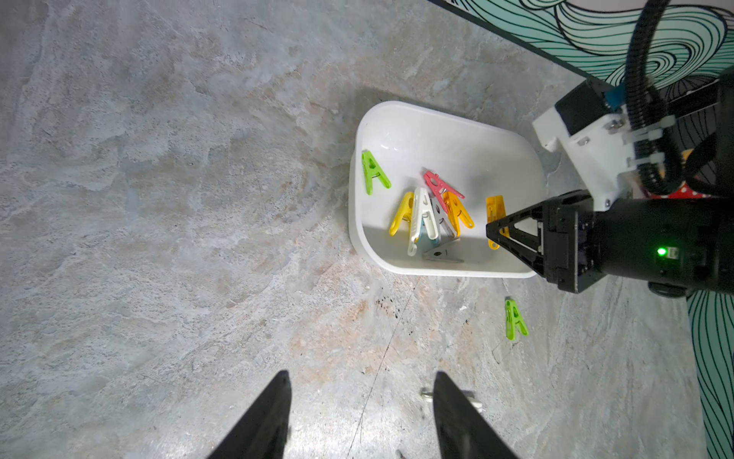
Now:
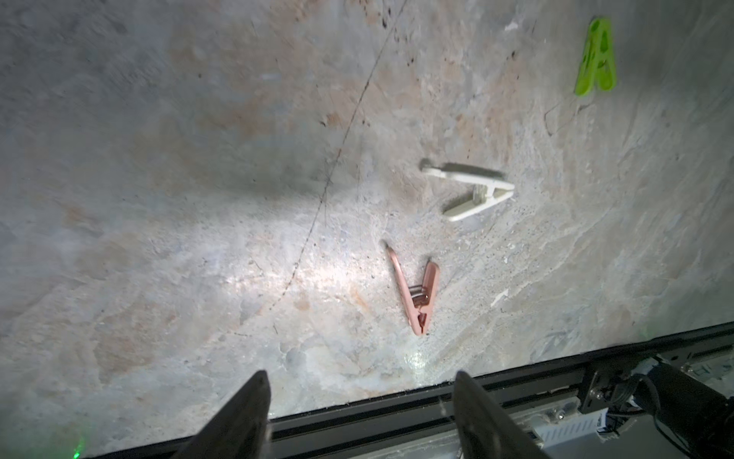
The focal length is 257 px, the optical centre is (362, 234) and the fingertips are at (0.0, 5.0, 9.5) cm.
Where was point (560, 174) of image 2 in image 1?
[511, 388]
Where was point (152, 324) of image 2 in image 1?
out of view
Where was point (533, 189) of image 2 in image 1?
[496, 401]
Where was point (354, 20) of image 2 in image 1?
[381, 316]
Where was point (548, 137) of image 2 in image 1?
[497, 365]
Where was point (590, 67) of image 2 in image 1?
[511, 323]
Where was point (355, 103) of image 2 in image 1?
[381, 358]
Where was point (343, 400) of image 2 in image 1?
out of view
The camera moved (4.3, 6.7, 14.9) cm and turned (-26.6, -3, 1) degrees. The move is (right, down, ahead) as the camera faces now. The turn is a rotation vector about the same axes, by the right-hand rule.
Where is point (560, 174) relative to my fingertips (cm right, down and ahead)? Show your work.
Match in image 1: (511, 388)
Lens distortion: small, but non-square pixels can throw off triangulation
Estimated depth ≈ 22.7 cm
Right of the camera ≈ 17.5 cm
Down from the camera ≈ -5.0 cm
Offset = (right, down, depth) - fingertips = (17.5, -5.0, 22.7) - (0.0, 5.0, 9.5) = (17.5, -10.0, 13.2) cm
Between the fingers? no
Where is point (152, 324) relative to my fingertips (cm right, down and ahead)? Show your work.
Match in image 1: out of view, so can't triangulate
Estimated depth ≈ 16.9 cm
Right of the camera ≈ -13.8 cm
Down from the camera ≈ 5.6 cm
Offset = (right, down, depth) - fingertips = (-13.8, 5.6, 16.9) - (0.0, 5.0, 9.5) = (-13.8, 0.6, 7.4) cm
Between the fingers? no
